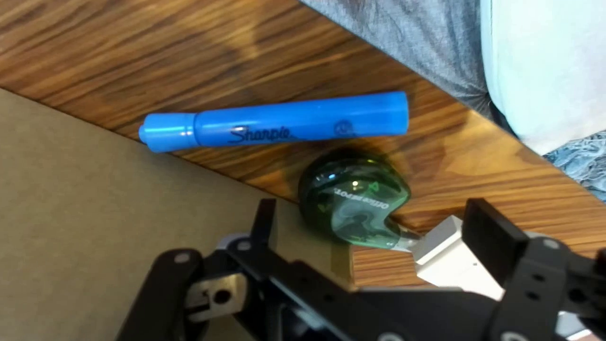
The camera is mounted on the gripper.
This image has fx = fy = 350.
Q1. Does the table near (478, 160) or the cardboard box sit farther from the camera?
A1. the table

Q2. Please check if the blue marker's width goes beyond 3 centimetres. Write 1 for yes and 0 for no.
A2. 0

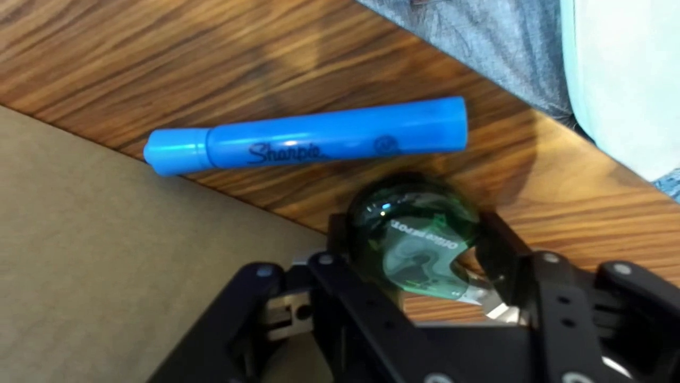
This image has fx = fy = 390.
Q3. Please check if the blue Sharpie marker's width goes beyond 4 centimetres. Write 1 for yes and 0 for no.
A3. 0

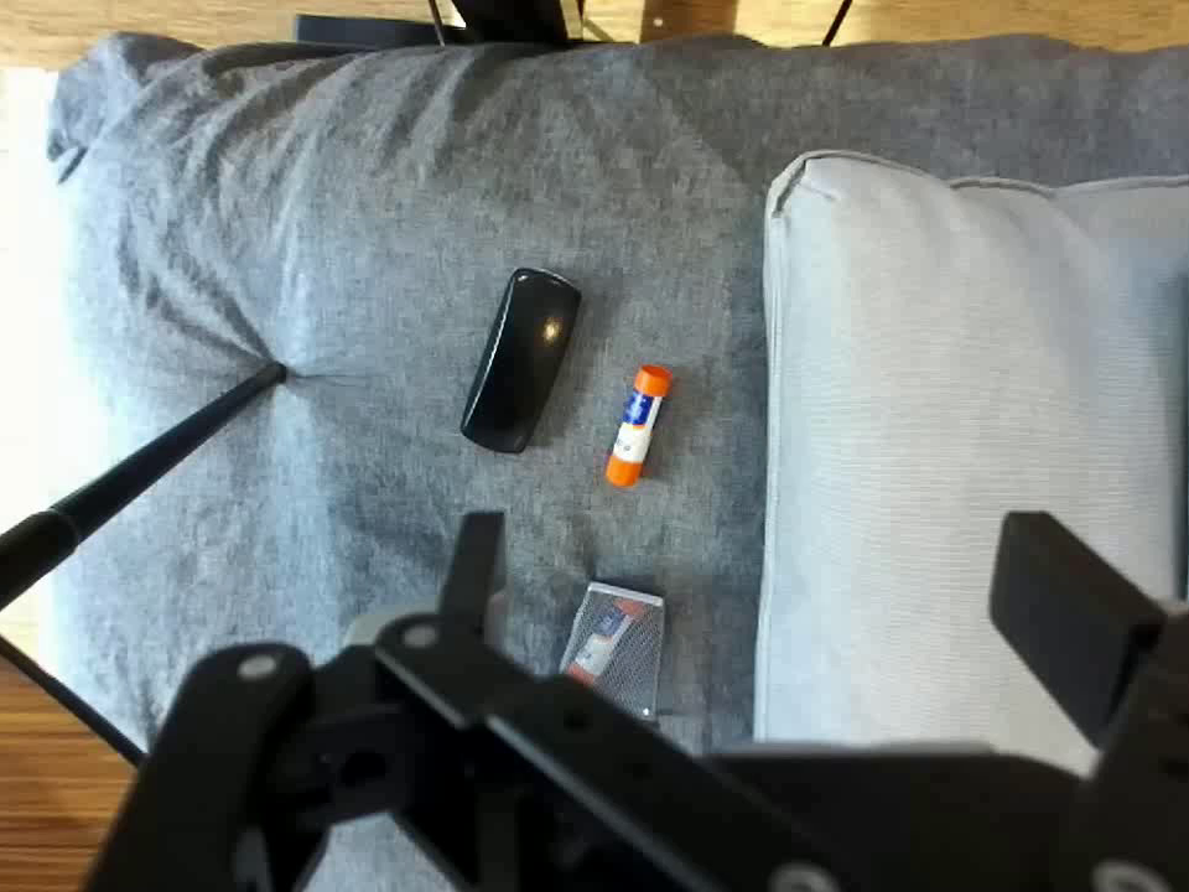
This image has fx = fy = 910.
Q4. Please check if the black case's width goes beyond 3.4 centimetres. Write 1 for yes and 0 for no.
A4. 1

